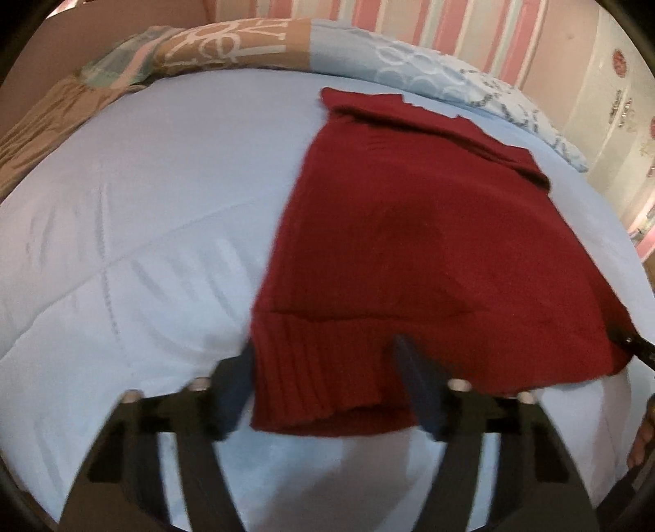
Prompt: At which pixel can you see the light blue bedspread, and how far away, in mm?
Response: column 143, row 245, 146 millimeters

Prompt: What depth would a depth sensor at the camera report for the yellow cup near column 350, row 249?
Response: I'd need a view that shows the yellow cup, and this one doesn't.

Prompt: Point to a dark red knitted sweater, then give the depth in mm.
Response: column 409, row 245, 158 millimeters

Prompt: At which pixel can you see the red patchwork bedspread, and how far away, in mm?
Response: I can't answer that: there isn't a red patchwork bedspread in the photo.

